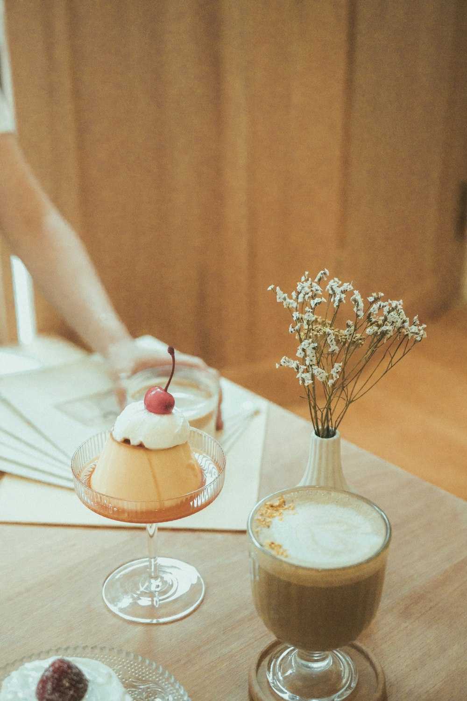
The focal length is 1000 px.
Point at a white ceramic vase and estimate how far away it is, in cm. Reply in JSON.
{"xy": [324, 463], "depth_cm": 69.1}
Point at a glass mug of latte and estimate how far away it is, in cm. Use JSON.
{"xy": [183, 392], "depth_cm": 86.9}
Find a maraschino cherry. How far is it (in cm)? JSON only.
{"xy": [161, 394], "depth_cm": 65.3}
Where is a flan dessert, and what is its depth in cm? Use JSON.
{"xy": [149, 460], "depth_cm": 65.0}
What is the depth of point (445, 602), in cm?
66.2
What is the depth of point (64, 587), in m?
0.674
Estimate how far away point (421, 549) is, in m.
0.713
